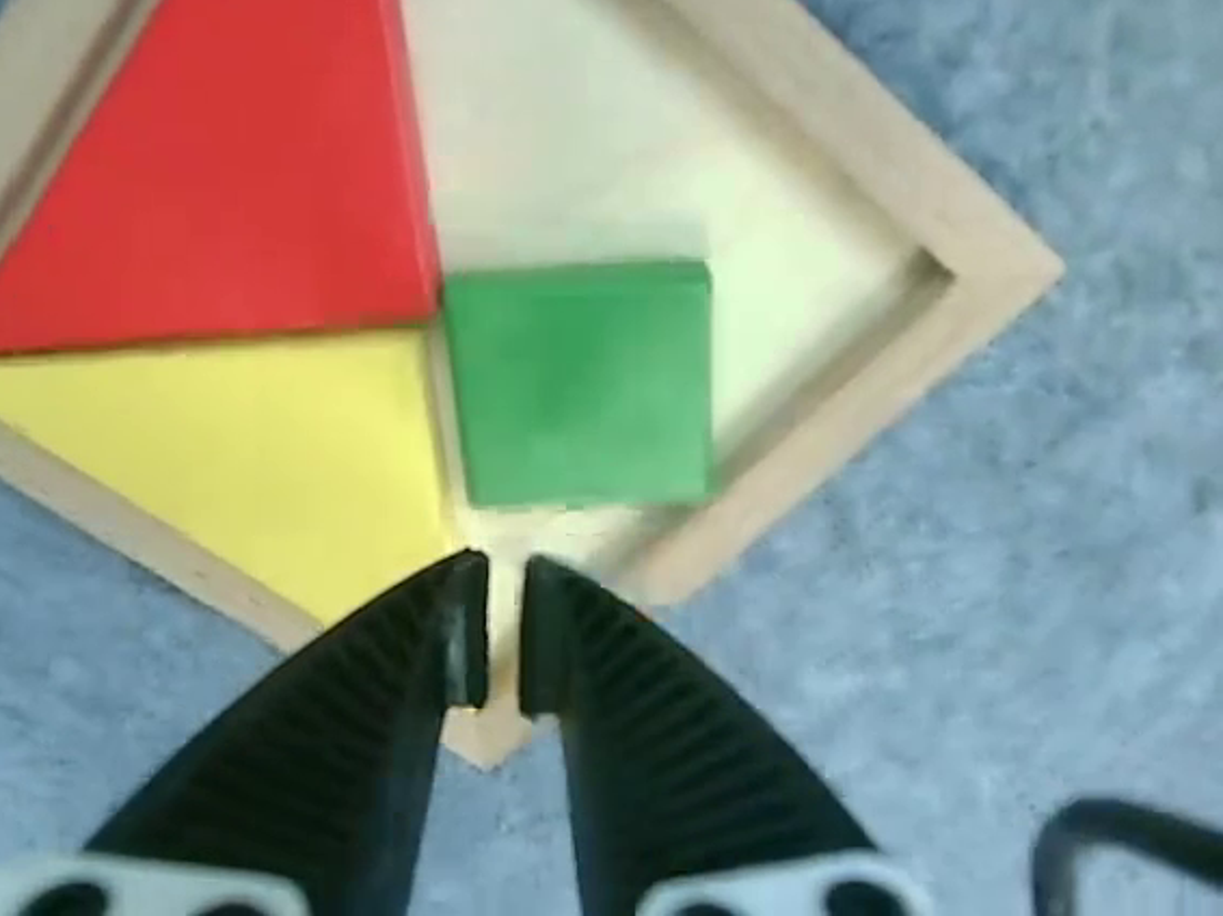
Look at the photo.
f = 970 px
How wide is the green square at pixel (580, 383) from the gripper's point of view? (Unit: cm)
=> about 3.5 centimetres
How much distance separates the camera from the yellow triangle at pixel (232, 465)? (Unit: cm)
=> about 14.1 centimetres
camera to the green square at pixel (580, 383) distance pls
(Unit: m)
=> about 0.132 metres
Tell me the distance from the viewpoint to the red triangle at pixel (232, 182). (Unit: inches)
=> about 4.8 inches
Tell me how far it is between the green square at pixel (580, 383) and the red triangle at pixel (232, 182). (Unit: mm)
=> about 51 millimetres
